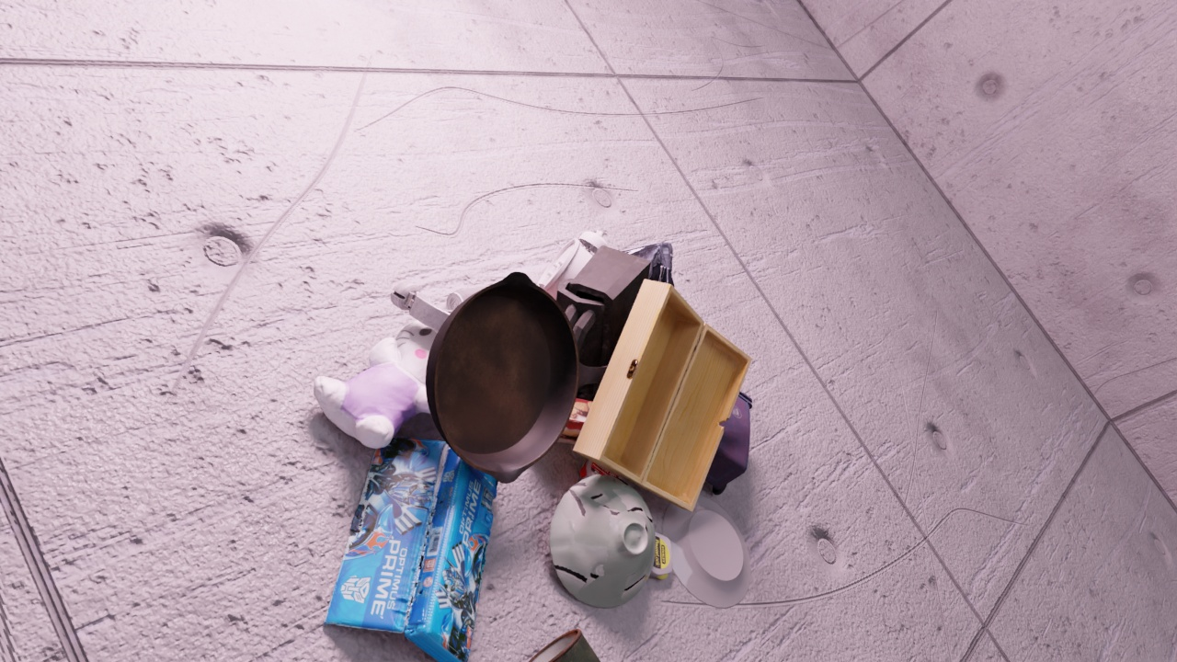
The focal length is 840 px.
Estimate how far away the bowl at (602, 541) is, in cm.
108.2
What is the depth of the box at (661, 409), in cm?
116.6
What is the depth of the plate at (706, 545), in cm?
124.6
